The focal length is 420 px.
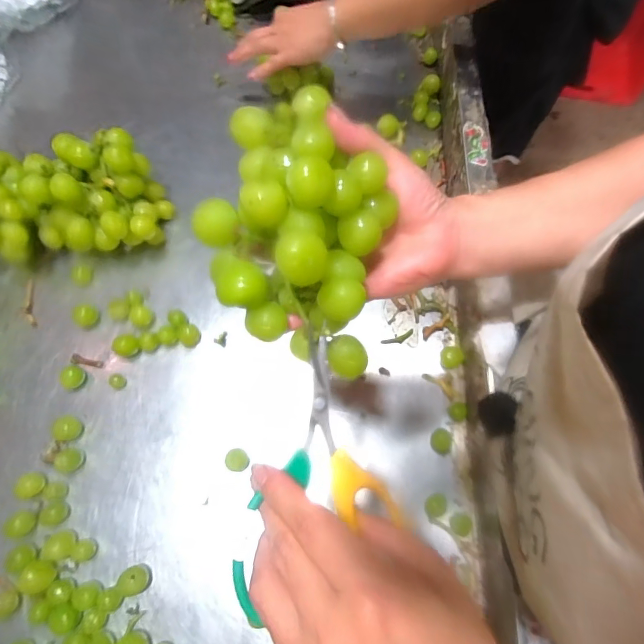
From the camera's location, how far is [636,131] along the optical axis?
5.362ft

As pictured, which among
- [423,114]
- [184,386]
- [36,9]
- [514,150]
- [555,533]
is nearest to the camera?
[555,533]

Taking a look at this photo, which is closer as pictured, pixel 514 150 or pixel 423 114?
pixel 423 114

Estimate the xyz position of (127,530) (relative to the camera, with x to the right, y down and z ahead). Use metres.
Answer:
(-0.192, 0.208, 0.432)

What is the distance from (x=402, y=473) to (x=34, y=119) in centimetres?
74.0

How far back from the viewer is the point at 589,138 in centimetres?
166.0

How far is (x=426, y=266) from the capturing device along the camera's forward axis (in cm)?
26.7

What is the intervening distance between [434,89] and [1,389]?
0.683m

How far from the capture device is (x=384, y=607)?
153 millimetres

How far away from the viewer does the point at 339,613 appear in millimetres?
159

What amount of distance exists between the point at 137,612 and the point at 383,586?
0.348 m

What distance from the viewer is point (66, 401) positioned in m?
0.489

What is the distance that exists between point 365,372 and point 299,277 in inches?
11.17

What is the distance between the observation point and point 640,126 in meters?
1.625

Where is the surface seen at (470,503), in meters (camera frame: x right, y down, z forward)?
(0.149, 0.181, 0.409)

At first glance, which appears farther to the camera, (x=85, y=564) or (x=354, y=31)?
(x=354, y=31)

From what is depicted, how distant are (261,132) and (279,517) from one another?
0.219m

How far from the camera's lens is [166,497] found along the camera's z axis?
44.2 centimetres

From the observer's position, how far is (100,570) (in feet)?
1.366

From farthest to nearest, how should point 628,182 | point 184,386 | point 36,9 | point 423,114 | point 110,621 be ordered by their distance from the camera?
point 36,9, point 423,114, point 184,386, point 110,621, point 628,182

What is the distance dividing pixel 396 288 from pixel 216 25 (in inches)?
25.09

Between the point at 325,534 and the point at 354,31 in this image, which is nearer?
the point at 325,534

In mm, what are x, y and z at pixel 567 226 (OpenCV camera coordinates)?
(170, -66, 279)
